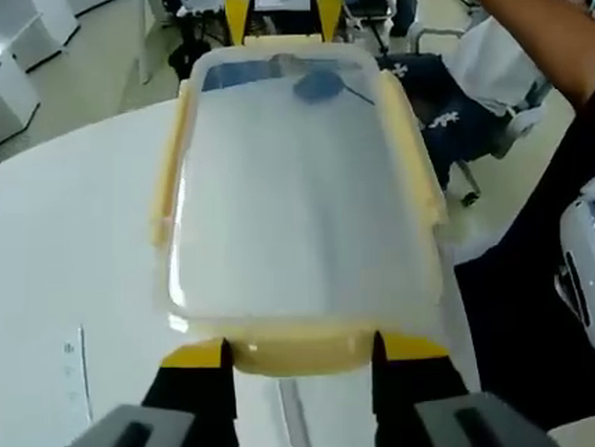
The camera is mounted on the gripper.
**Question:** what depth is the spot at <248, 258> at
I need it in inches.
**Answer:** About 5.7 inches

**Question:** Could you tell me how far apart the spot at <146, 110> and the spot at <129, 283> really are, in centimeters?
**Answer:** About 36.6 centimeters

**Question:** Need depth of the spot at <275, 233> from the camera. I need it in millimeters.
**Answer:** About 151 millimeters

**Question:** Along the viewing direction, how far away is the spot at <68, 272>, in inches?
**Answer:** About 15.5 inches

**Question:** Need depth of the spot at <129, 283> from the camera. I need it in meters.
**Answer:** About 0.387 meters

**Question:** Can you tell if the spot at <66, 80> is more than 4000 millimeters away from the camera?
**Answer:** No

